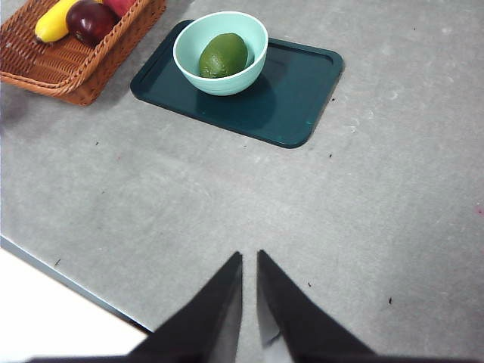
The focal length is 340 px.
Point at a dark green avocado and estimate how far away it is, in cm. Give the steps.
Pixel: (223, 55)
Edges: (200, 55), (247, 55)
Apparent size = 247 - 200 = 47 px
Real size: about 5.8 cm
Distance from the camera = focal length * real size / apparent size = 340 * 5.8 / 47 = 42.0 cm
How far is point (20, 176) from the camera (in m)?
0.443
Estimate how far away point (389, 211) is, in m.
0.359
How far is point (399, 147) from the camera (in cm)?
39.3
